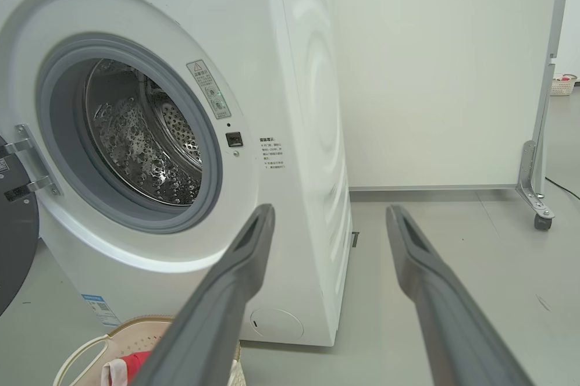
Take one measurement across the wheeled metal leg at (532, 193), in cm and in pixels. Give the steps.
Physical size ≈ 24.4 cm
Edge pixels: (522, 153), (542, 230)
Size in the image = √((542 − 522)² + (230 − 153)²) = 80 px
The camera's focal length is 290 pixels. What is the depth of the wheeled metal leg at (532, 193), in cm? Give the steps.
Distance = focal length × physical size / size in the image = 290 × 24.4 / 80 = 88.5 cm
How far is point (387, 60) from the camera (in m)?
0.817
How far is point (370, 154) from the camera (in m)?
0.975
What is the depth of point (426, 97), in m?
0.850
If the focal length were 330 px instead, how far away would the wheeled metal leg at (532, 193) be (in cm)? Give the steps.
Distance = focal length × physical size / size in the image = 330 × 24.4 / 80 = 100.6 cm
